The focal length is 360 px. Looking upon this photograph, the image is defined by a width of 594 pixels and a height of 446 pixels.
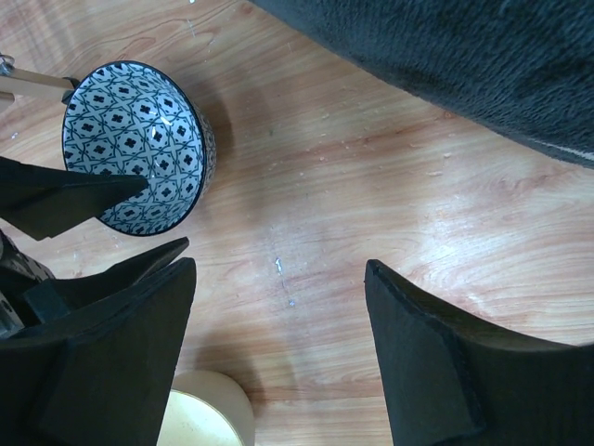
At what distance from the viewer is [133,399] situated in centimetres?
9.4

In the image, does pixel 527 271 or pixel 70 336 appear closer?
pixel 70 336

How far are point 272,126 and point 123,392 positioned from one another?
21.5 centimetres

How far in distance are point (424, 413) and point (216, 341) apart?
0.266 metres

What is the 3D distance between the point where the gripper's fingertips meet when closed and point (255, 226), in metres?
0.144

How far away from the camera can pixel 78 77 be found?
31.0 centimetres

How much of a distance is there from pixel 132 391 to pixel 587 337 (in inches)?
10.93

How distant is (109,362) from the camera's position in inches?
3.19

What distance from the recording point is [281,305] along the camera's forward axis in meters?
0.297

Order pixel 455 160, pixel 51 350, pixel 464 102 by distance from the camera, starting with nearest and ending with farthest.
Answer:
pixel 51 350, pixel 464 102, pixel 455 160

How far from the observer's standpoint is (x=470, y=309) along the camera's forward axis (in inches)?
10.00

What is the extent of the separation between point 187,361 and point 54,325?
0.930ft

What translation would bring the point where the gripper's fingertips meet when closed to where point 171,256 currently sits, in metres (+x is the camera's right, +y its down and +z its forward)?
(-0.072, 0.004, 0.081)

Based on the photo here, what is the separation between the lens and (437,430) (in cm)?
7.7

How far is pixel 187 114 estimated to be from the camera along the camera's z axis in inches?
10.61

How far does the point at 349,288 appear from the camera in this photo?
27.7cm

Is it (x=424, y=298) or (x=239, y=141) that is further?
(x=239, y=141)

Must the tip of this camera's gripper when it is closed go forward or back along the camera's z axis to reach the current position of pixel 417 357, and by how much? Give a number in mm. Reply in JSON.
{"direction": "back", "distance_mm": 60}

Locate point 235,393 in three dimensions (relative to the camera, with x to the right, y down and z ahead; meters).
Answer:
(-0.049, 0.143, 0.298)

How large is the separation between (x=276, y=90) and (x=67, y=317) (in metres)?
0.217

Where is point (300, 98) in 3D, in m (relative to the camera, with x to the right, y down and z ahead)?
(0.004, -0.088, 0.259)

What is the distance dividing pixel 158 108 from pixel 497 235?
0.857ft

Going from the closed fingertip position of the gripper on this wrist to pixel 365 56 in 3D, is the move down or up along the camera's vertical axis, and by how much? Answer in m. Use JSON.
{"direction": "up", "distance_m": 0.074}

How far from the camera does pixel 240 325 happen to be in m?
0.312

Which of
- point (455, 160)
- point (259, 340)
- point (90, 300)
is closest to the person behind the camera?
point (90, 300)

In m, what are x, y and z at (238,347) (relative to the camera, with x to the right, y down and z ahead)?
(-0.049, 0.112, 0.318)

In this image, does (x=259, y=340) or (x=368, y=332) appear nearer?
(x=368, y=332)
